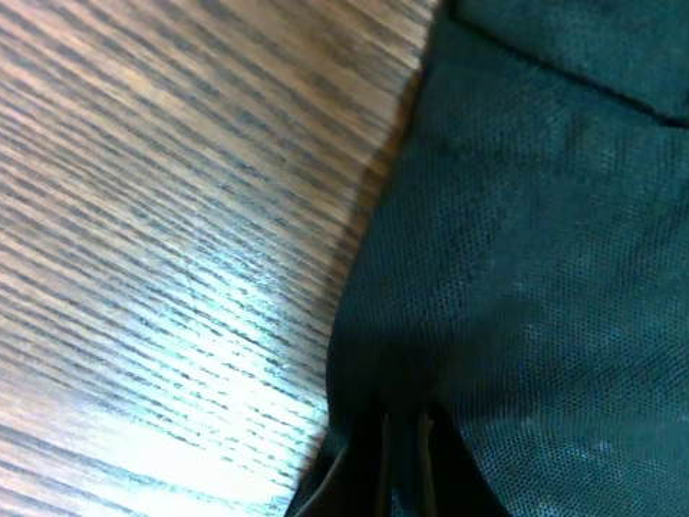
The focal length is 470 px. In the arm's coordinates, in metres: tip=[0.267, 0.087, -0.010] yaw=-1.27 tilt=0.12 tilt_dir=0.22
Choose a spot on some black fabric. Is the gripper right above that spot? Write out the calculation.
Black fabric: at (602, 296)
Spot straight below the gripper: (399, 410)
Error right in the image: about 0.040 m
Error up in the image: about 0.026 m
Image right, in the arm's axes = (cos(yaw), sin(yaw)) = (cos(-1.27), sin(-1.27)) = (0.296, -0.955)
Image up, in the arm's axes = (-sin(yaw), cos(yaw)) = (0.955, 0.296)
Move = error right * image right + error up * image up = 0.040 * (0.296, -0.955) + 0.026 * (0.955, 0.296) = (0.037, -0.031) m
Goal = tip + move = (0.267, 0.087) + (0.037, -0.031) = (0.304, 0.056) m
Distance to move = sqrt(0.037^2 + (-0.031)^2) = 0.048 m
Lined up (within 0.02 m)? 0.048 >= 0.02, so no
